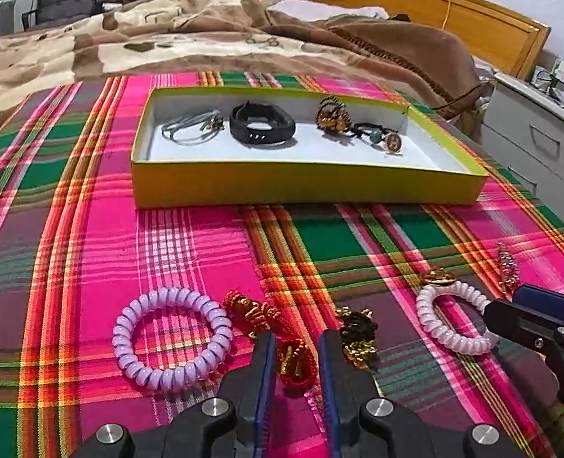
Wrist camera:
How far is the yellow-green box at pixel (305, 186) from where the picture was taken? about 226 mm
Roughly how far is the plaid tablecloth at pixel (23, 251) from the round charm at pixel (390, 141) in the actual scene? about 316 mm
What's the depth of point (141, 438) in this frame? about 67 mm
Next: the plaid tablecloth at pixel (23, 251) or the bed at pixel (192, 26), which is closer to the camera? the plaid tablecloth
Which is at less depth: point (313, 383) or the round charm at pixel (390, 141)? point (313, 383)
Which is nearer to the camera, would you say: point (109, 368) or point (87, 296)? point (109, 368)
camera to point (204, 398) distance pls about 126 mm
